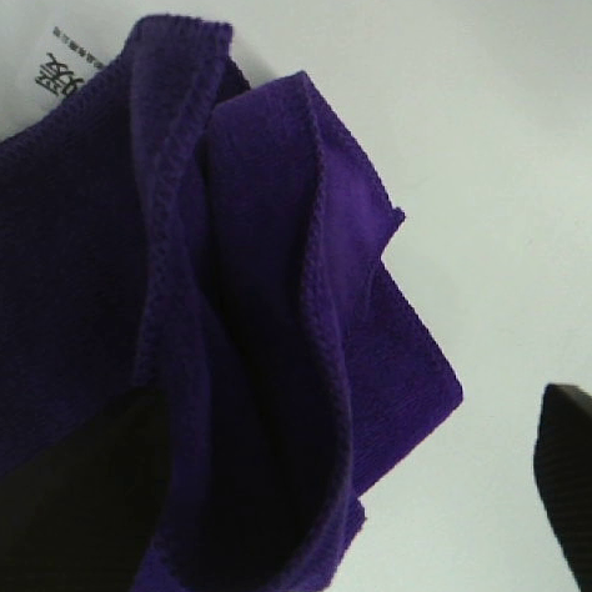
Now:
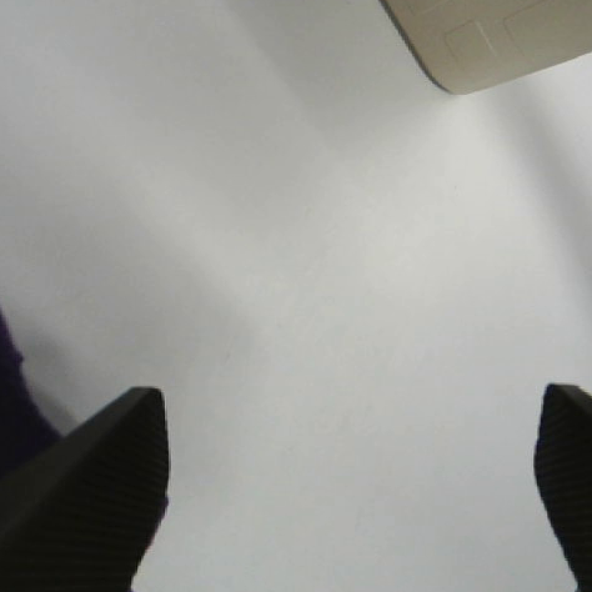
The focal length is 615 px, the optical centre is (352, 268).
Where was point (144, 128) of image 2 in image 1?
[472, 42]
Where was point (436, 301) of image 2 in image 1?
out of view
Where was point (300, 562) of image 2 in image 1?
hidden
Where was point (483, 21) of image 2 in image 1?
out of view
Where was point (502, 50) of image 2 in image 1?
out of view
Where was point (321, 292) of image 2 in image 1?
out of view
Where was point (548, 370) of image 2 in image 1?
out of view
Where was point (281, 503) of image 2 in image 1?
[561, 373]
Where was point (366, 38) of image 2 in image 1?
out of view
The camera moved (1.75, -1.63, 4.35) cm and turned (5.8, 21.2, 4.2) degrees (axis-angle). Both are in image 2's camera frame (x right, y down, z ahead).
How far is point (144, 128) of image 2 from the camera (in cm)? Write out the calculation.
Match in image 1: (472, 42)
Lens distortion: small
Without the rotation = (472, 42) rotated by (-5.8, -21.2, -4.2) degrees = (227, 111)
Disparity in x = 227 − 144 = 83 px
Pixels from centre = 227 − 352 = -125 px
Depth = (focal length × move right − pixels from centre × move ahead) ÷ disparity = (615 × 1.75 − (-125) × 4.35) ÷ 83 = (1076.25 − (-543.75)) ÷ 83 = 1620 ÷ 83 = 19.5 cm
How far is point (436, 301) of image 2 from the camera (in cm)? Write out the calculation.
Match in image 1: out of view, so can't triangulate
Estimated depth ≈ 29.9 cm
